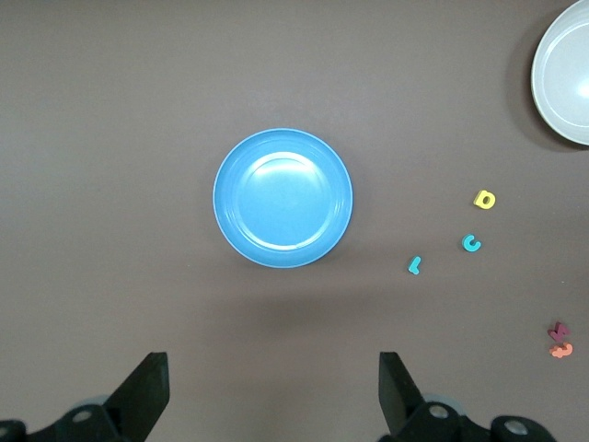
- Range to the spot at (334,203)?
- About 52.0 centimetres.
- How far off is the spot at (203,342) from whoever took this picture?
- About 55.9 centimetres.
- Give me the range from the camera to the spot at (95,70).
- About 51.3 centimetres.
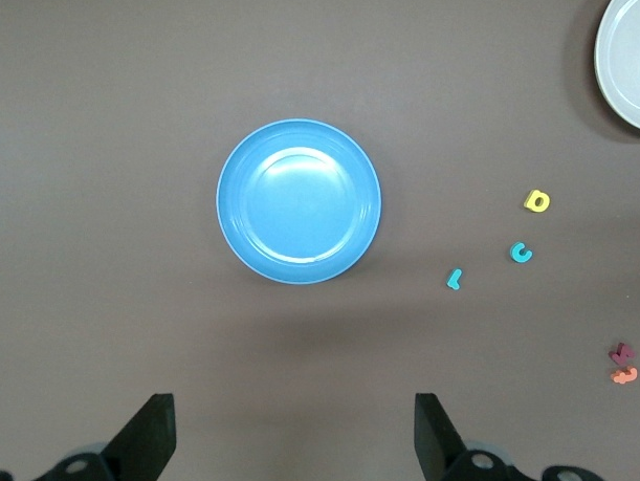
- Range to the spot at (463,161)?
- About 49.9 centimetres.
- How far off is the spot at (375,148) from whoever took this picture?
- About 50.0 centimetres.
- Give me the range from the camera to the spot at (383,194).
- About 50.8 centimetres.
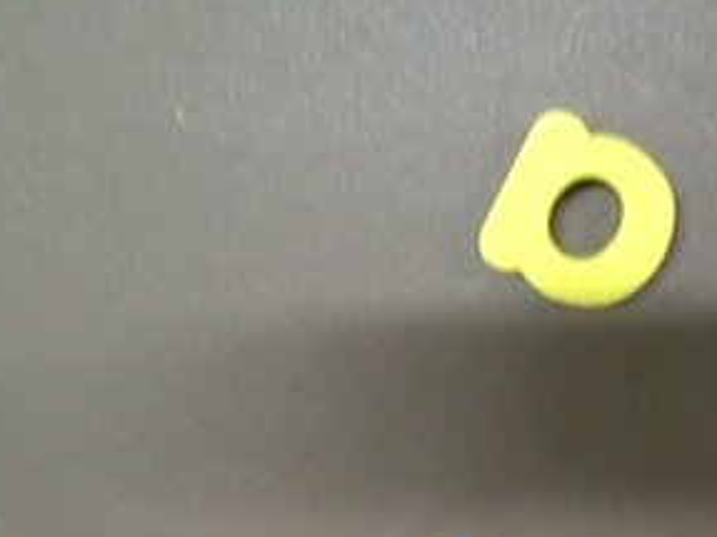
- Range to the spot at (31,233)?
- About 16.5 centimetres.
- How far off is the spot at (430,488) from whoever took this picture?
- About 15.1 centimetres.
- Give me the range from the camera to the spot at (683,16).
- About 13.7 centimetres.
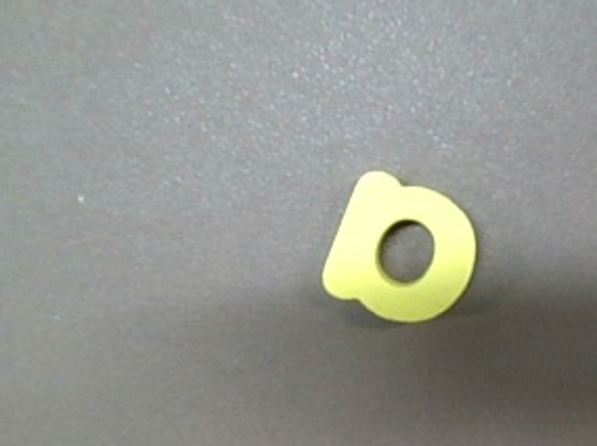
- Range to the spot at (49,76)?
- About 16.5 centimetres.
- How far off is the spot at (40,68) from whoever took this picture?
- About 16.5 centimetres.
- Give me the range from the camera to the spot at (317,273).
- About 15.5 centimetres.
